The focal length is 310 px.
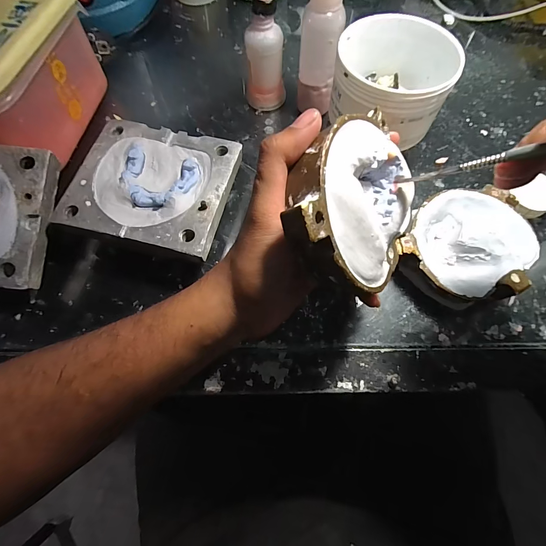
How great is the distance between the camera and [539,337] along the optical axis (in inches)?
9.97

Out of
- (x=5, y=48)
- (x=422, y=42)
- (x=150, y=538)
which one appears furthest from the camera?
(x=150, y=538)

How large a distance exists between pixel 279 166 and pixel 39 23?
0.797 ft

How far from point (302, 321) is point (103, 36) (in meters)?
0.38

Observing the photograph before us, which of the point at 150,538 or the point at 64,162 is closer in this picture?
the point at 64,162

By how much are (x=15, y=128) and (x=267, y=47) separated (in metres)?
0.23

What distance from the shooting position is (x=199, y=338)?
183 mm

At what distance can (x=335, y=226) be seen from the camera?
0.15 metres

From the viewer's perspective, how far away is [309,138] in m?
0.16

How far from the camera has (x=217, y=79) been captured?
0.36 meters

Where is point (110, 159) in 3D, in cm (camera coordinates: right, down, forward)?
(-14.1, -9.9, 26.9)

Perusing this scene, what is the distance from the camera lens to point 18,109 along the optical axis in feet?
0.79

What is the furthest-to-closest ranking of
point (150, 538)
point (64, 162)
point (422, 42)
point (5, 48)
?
1. point (150, 538)
2. point (64, 162)
3. point (422, 42)
4. point (5, 48)

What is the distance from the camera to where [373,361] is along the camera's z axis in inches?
9.76

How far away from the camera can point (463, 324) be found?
0.832 ft

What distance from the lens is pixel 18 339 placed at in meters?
0.26

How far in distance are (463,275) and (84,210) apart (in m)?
0.31

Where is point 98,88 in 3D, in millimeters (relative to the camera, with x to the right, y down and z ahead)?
(-186, -198, 329)

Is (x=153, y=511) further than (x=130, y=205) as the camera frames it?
Yes

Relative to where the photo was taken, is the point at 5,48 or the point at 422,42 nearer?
the point at 5,48

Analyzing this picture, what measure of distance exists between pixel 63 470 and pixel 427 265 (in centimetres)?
29.3

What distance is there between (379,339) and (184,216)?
0.19m

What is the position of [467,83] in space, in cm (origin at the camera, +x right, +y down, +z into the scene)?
(23.4, -22.8, 35.8)
